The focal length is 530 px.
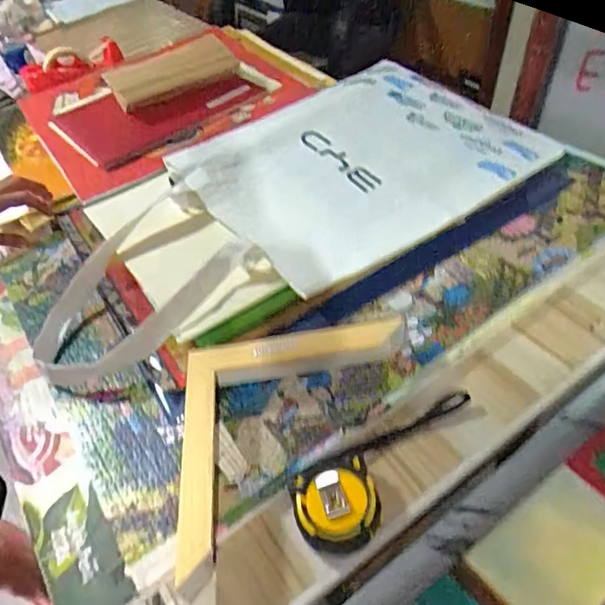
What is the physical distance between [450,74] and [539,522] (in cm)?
128.7

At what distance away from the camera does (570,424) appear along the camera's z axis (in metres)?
0.539

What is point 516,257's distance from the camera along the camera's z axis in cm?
58.5

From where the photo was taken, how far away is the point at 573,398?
56.3cm

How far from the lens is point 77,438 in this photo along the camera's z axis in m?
0.497

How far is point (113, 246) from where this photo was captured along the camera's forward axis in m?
0.631

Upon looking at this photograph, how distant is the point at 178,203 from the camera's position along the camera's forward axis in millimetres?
666

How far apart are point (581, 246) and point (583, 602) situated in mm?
356

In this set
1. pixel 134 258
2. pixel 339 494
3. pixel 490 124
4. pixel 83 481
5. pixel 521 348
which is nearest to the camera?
pixel 339 494

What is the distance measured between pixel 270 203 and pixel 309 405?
301 mm

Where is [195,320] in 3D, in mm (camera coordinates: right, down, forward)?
(-113, 19, 555)

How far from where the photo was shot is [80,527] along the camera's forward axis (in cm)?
43.5

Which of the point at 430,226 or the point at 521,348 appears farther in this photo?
the point at 430,226

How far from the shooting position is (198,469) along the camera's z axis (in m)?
0.460

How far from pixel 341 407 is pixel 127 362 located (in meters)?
0.222

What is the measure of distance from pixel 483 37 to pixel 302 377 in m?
1.189

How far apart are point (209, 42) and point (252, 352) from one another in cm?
63.5

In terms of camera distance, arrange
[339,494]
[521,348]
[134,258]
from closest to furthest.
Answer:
[339,494] < [521,348] < [134,258]

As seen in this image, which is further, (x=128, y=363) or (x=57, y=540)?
(x=128, y=363)

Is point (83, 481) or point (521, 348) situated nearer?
point (83, 481)

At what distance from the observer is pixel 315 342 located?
0.479 m

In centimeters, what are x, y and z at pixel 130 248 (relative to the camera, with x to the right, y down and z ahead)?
(-20.9, -6.5, 63.9)

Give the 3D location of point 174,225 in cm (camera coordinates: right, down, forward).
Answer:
(-16.3, -9.8, 67.0)
